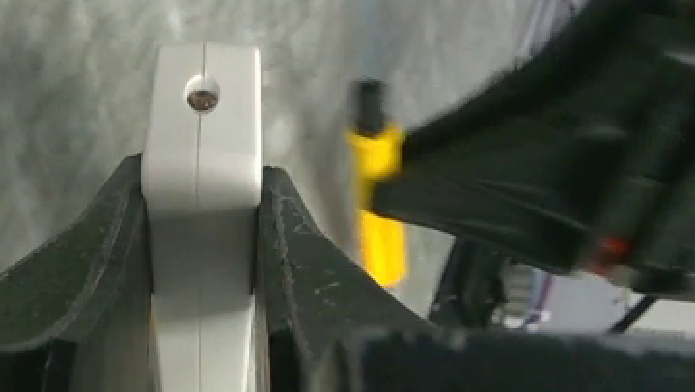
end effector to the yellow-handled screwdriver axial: 3.2 inches
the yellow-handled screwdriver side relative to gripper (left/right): right
